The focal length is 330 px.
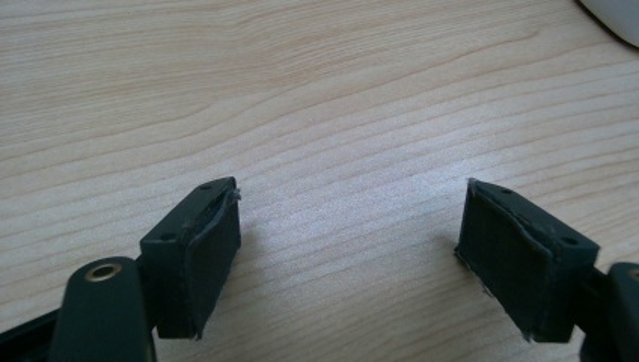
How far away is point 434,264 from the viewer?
10.9 centimetres

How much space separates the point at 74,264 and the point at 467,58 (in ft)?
0.585

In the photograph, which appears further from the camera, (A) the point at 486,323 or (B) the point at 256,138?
(B) the point at 256,138

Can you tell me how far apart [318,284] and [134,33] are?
0.464 feet

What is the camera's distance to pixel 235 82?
14.0cm

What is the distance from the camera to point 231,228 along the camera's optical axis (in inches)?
3.33

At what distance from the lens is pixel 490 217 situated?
0.261 feet

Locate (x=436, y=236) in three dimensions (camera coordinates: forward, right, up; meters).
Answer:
(0.114, 0.041, -0.019)

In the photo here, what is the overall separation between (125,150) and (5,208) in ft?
0.135

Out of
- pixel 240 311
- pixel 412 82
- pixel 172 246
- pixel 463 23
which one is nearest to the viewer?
pixel 172 246

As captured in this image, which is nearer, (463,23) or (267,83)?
(267,83)

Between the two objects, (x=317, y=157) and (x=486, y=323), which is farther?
(x=317, y=157)

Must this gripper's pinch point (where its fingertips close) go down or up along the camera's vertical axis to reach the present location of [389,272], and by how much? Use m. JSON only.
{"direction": "down", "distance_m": 0.022}

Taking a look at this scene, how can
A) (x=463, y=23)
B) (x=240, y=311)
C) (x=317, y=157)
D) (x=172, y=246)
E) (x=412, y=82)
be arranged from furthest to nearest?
1. (x=463, y=23)
2. (x=412, y=82)
3. (x=317, y=157)
4. (x=240, y=311)
5. (x=172, y=246)

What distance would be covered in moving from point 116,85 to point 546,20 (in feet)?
0.692

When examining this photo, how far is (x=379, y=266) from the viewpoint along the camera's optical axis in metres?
0.108

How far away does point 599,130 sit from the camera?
137 millimetres

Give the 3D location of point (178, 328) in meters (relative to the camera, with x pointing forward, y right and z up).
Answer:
(0.063, -0.027, -0.029)

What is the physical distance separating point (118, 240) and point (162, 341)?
0.041 meters

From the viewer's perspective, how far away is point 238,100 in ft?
0.445

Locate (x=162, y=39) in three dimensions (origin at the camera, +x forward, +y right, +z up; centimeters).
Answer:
(15.1, -7.3, 6.5)

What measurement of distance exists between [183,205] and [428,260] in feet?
0.261

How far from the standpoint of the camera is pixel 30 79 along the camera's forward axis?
13.7 centimetres

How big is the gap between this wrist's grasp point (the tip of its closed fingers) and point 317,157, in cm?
2.2

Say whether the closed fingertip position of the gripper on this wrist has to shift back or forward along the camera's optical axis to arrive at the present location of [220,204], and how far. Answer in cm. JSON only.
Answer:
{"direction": "back", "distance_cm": 3.3}

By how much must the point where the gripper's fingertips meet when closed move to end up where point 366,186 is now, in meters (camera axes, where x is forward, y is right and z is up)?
(0.007, 0.008, 0.006)

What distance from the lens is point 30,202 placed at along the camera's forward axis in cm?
11.1
